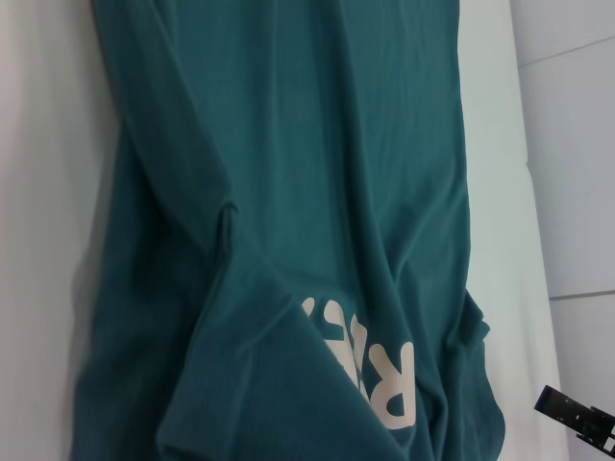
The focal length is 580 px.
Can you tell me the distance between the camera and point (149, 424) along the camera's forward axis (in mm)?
205

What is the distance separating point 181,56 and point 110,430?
15.9cm

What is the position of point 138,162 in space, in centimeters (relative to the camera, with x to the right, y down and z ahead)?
(-6.3, -2.8, 22.9)

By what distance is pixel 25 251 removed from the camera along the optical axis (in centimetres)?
19.1

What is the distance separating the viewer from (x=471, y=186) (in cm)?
62.3

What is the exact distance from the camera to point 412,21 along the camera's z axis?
0.544 m

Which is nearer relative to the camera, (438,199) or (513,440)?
(438,199)

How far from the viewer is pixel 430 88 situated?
55.3 cm

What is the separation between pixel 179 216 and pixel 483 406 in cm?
37.3

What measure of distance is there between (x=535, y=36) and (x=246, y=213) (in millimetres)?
848

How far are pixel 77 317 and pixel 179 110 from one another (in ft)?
0.286

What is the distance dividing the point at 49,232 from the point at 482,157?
573 millimetres

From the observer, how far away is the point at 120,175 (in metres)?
0.223

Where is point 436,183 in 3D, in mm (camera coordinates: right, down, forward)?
(118, -44, 510)

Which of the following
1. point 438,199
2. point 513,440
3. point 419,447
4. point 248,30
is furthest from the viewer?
point 513,440

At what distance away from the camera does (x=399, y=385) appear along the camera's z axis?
0.350 metres

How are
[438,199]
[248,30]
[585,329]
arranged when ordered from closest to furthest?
[248,30] < [438,199] < [585,329]

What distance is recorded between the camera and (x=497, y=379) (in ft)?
1.904

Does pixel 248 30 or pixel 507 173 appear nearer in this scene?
pixel 248 30

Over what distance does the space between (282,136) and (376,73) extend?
6.33 inches

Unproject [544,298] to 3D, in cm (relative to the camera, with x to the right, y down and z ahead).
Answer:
(33.9, 8.9, 82.5)

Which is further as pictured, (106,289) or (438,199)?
(438,199)

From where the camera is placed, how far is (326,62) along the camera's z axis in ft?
1.219
